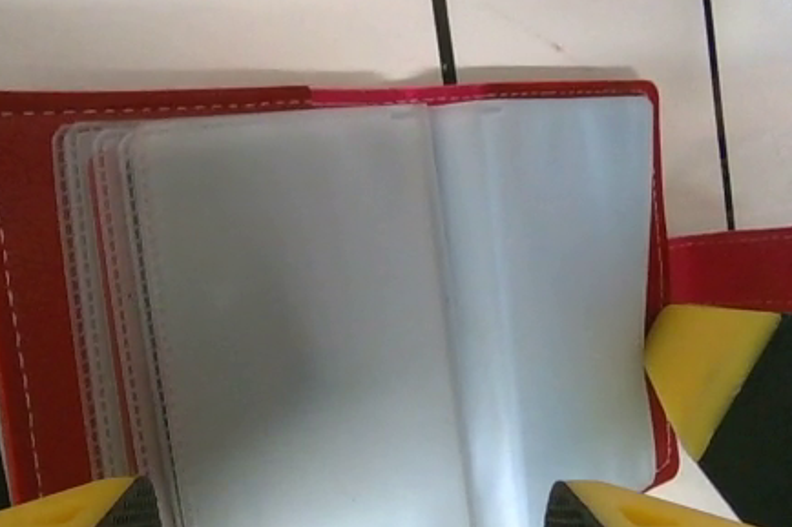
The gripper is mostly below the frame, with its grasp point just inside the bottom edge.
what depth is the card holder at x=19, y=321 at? 108 millimetres.
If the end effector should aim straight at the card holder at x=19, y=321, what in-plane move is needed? 50 millimetres to the left and 15 millimetres up.
